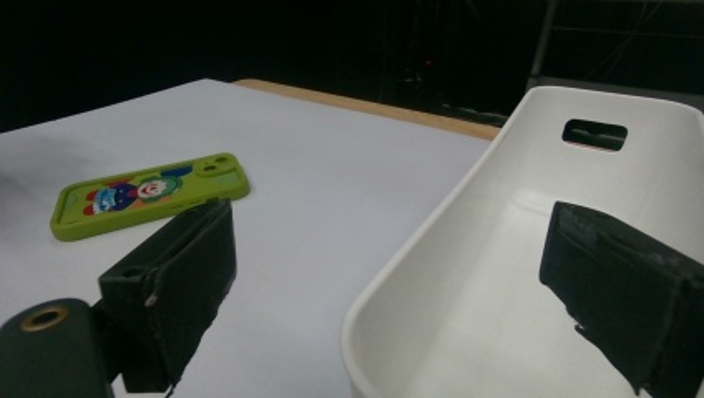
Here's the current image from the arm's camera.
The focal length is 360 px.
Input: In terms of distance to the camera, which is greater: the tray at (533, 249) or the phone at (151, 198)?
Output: The phone sits farther back.
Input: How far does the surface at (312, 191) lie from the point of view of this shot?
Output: Close to 33.3cm.
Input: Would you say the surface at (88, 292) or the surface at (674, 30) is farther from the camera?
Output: Farther: the surface at (674, 30)
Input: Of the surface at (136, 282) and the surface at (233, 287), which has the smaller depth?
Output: Should be the surface at (136, 282).
